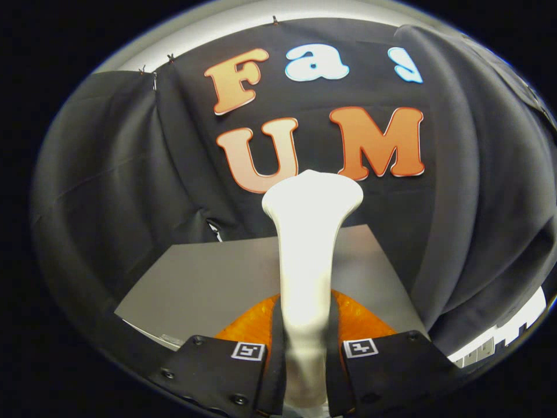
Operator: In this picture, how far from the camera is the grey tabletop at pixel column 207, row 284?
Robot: around 0.317 m
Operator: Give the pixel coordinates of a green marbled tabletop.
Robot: can't see any green marbled tabletop
